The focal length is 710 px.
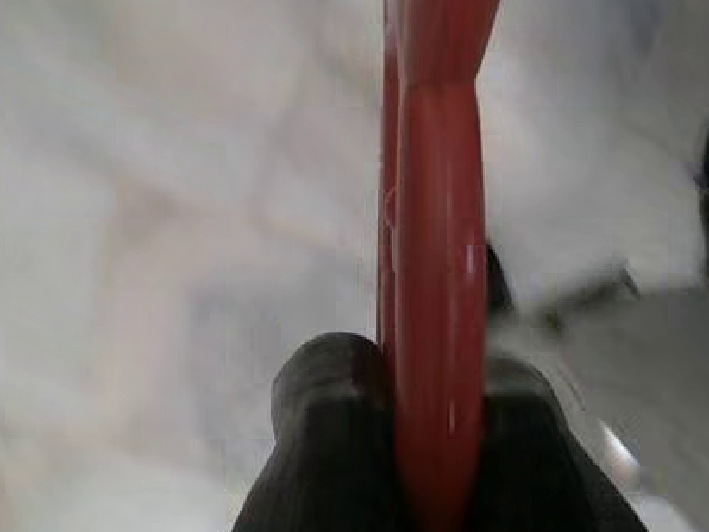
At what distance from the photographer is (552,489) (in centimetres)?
6.1

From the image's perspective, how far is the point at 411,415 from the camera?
65mm

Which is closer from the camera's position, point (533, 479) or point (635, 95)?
point (533, 479)

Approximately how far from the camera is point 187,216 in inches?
25.72

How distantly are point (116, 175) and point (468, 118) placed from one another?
0.630 metres

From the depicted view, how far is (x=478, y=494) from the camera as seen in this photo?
0.209 ft

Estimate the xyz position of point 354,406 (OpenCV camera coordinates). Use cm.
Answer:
(0.0, 1.4, 6.8)

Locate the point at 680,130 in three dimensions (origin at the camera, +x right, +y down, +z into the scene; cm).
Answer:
(29.4, -12.1, 64.1)

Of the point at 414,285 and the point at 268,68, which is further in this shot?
the point at 268,68

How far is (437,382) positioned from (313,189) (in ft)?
1.951

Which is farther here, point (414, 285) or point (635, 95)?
point (635, 95)

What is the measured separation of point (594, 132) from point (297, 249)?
289 mm

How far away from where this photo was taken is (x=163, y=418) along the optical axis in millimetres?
679

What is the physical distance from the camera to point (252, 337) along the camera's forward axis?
2.193 ft

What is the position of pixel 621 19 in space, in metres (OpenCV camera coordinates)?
(0.236, -0.216, 0.631)

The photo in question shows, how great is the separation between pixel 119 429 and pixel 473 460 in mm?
678

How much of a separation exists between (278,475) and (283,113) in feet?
1.969

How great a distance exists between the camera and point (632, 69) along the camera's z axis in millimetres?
636

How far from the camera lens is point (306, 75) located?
2.093 feet

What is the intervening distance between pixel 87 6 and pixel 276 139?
20.4 centimetres

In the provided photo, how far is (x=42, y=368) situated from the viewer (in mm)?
675
